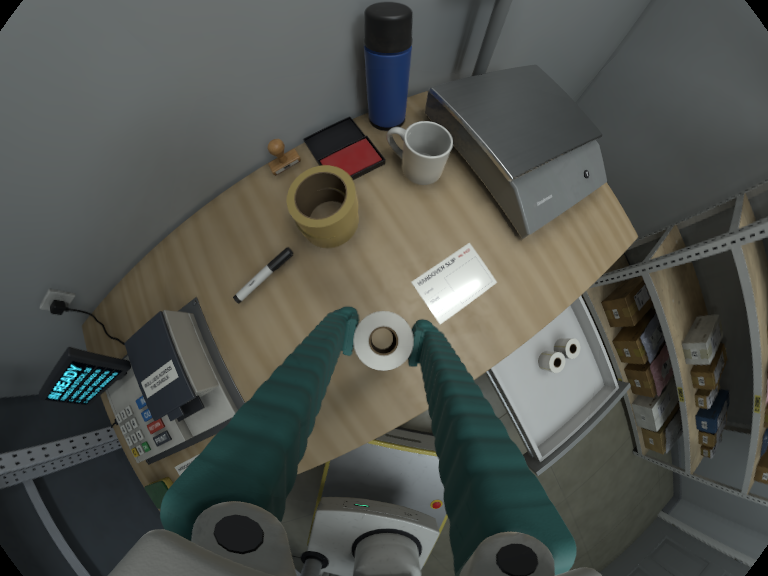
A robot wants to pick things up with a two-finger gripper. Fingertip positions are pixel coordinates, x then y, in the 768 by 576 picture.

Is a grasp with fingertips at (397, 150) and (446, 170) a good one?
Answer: Yes

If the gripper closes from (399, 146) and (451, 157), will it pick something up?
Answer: Yes

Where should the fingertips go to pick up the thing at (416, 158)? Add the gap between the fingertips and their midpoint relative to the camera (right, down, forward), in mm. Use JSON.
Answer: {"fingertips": [[400, 144], [451, 156]], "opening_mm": 90, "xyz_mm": [71, -234, 427]}

